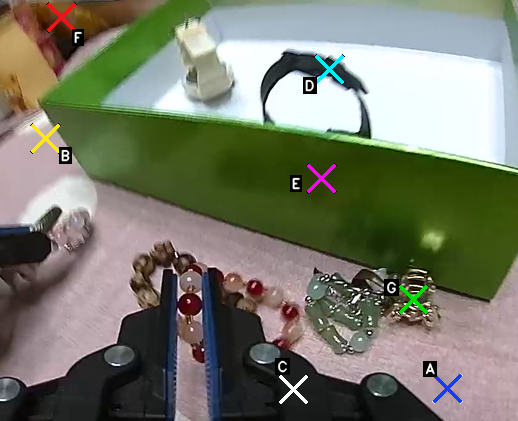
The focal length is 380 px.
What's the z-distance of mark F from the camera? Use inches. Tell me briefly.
The camera is separated from mark F by 16.0 in.
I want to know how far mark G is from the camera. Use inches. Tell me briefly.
Mark G sits 5.5 in from the camera.
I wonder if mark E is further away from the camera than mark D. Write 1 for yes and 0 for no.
0
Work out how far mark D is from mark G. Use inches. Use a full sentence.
The distance of mark D from mark G is about 4.4 in.
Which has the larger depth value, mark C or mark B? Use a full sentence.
Measured from the camera, the farther of mark C and mark B is mark B.
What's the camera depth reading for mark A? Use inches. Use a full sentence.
The distance from the camera to mark A is 4.9 in.
